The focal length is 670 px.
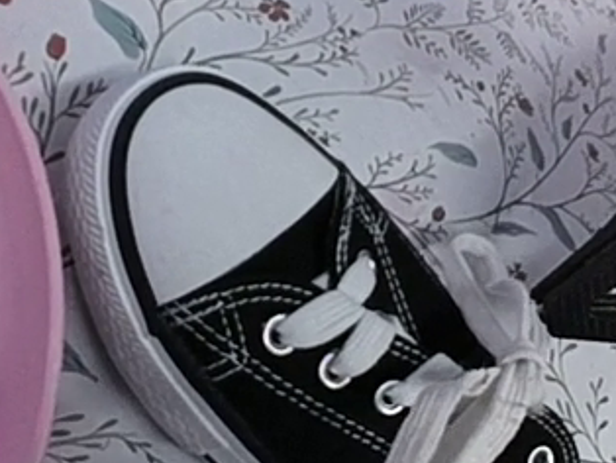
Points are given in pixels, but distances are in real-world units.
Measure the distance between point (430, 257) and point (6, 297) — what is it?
0.450ft

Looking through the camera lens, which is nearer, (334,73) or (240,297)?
(240,297)

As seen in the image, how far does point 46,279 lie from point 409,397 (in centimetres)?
8.8

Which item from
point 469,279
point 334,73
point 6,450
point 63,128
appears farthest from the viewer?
point 334,73

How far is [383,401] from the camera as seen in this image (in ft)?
0.518

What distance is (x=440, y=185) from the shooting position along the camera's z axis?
0.839ft

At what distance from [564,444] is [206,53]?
16.6cm

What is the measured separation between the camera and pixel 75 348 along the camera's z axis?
0.516 feet

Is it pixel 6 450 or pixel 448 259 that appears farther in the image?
pixel 448 259

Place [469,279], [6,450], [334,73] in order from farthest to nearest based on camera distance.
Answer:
[334,73] > [469,279] > [6,450]

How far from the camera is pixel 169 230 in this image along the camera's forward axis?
142 millimetres

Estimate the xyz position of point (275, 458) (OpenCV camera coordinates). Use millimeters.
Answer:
(-7, 51, 145)

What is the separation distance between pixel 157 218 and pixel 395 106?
142 millimetres

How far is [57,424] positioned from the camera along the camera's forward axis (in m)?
0.147

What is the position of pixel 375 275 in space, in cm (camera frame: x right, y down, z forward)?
(1.8, 1.2, 17.8)

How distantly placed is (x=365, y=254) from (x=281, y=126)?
0.041 meters

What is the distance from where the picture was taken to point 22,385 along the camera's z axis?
12.5cm

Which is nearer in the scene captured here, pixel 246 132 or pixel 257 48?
pixel 246 132

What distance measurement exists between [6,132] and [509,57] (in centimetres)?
26.4

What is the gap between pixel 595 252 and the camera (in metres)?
0.202

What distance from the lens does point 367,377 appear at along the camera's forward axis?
0.514 feet

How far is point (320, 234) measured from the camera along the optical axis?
0.168 metres

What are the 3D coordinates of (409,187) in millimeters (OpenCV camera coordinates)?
(37, -16, 245)
